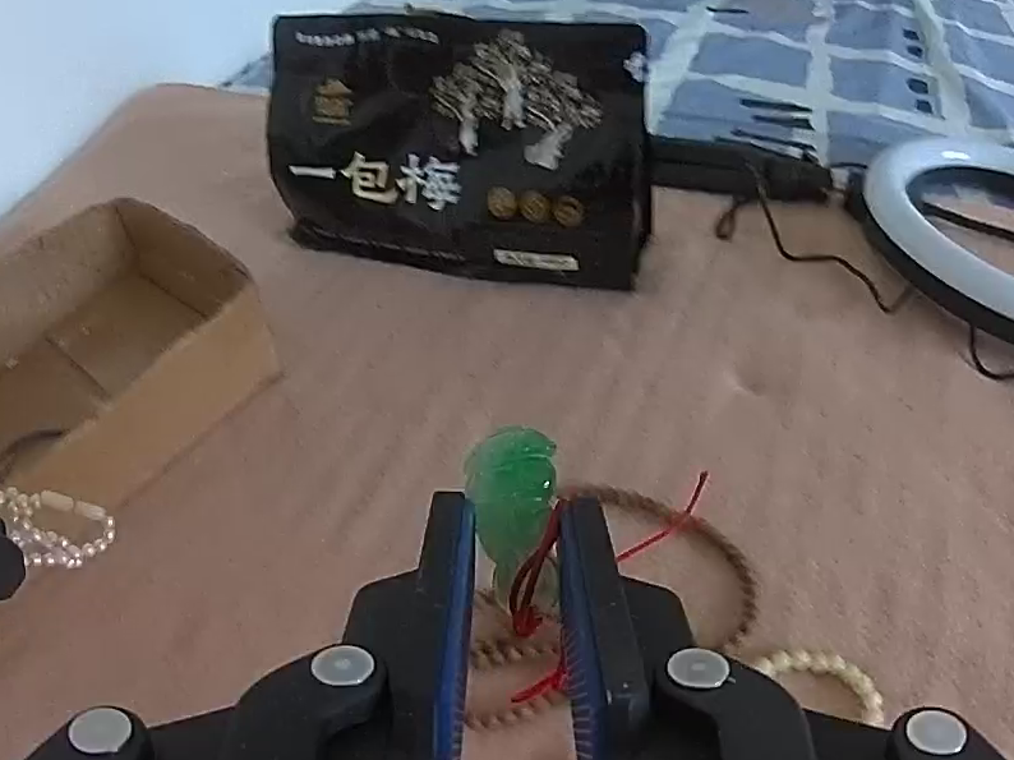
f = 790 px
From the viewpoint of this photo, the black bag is 44.9 cm away.
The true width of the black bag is 15.3 cm.
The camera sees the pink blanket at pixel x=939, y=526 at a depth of 31.0 cm.
